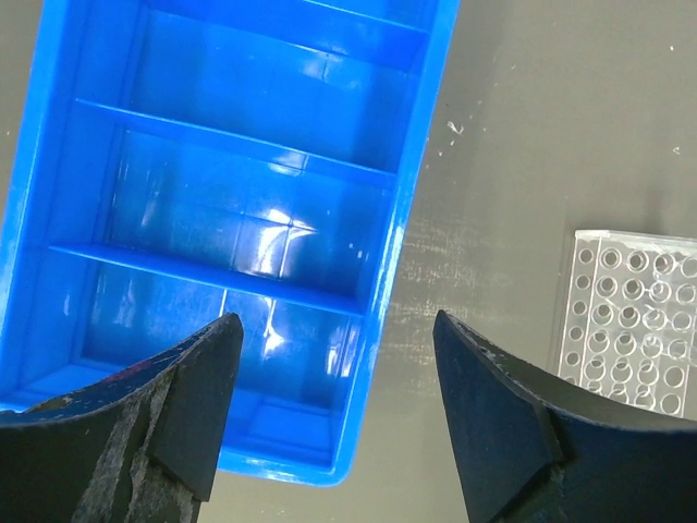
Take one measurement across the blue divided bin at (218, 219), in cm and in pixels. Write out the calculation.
True size ≈ 19.6 cm
Opposite edges: (13, 173), (400, 246)
Size in pixels = sqrt((400 - 13)^2 + (246 - 173)^2) = 394 px
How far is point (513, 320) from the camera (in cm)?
31.5
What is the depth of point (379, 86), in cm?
29.7
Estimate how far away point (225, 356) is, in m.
0.128
